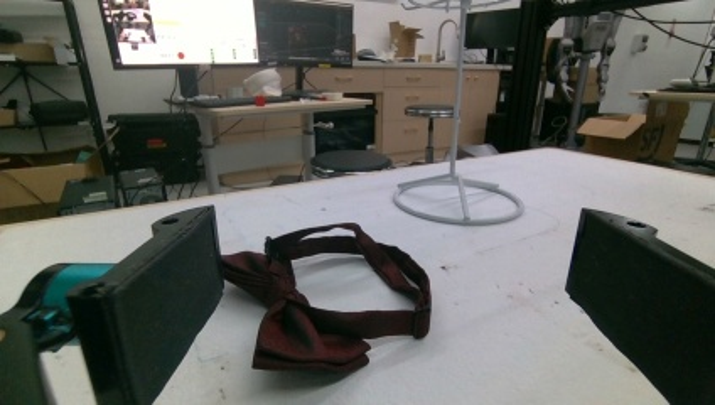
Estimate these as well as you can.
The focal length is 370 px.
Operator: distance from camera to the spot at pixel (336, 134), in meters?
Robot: ~3.067 m
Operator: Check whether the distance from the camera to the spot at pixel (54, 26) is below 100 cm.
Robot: no
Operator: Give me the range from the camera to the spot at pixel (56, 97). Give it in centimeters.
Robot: ~255.7 cm
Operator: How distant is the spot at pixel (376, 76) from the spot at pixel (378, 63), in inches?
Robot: ~4.0 in
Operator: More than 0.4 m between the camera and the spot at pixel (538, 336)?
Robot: no
